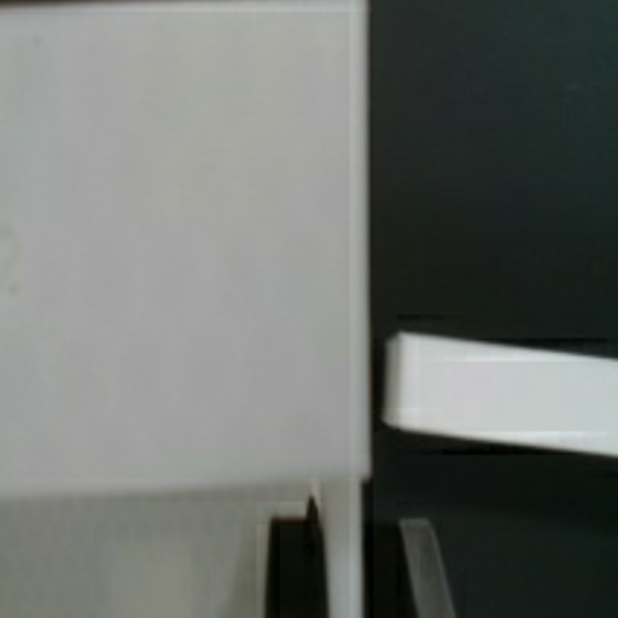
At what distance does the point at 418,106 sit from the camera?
212 millimetres

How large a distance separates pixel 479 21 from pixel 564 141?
4.9 centimetres

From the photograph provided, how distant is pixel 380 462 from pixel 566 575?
0.085 metres

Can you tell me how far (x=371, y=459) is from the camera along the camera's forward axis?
0.203m

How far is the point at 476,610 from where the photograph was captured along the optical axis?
200 millimetres

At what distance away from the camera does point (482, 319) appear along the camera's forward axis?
0.679 feet

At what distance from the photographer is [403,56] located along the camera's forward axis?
21.3 cm

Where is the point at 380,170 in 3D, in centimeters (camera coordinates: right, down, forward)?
(3.3, -3.6, 21.1)

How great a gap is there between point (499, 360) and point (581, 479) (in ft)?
0.207

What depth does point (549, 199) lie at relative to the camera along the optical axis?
0.210 metres

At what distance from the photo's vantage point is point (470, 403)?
0.573 feet

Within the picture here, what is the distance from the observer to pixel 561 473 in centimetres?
20.3

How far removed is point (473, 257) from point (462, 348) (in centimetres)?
4.2

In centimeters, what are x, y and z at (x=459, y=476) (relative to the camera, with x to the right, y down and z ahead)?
(6.6, 4.2, 20.3)

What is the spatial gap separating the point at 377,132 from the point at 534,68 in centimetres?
7.4

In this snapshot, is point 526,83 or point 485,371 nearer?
point 485,371

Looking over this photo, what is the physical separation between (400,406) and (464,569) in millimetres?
59

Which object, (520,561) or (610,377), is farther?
(520,561)

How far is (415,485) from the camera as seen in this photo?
203mm

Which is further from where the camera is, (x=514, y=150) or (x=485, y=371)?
(x=514, y=150)

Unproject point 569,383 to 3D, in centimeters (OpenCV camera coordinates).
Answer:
(9.9, 1.6, 17.5)
